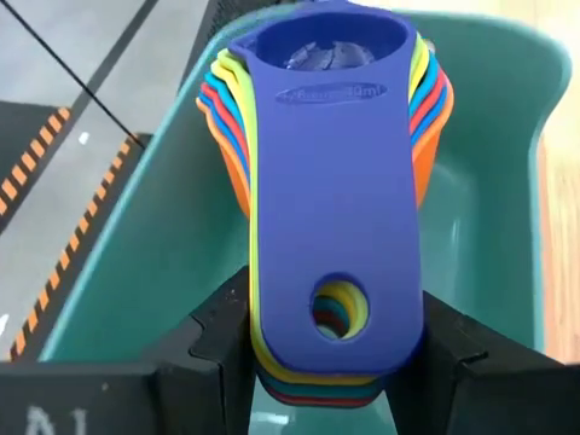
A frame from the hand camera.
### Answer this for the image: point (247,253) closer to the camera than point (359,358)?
no

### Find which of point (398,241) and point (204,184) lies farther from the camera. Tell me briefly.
I think point (204,184).

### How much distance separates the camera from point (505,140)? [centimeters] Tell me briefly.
It's roughly 17.7 cm from the lens.

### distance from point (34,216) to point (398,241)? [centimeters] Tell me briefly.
Around 158.7 cm.

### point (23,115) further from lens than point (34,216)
yes

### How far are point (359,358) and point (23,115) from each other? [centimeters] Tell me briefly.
199.5 cm

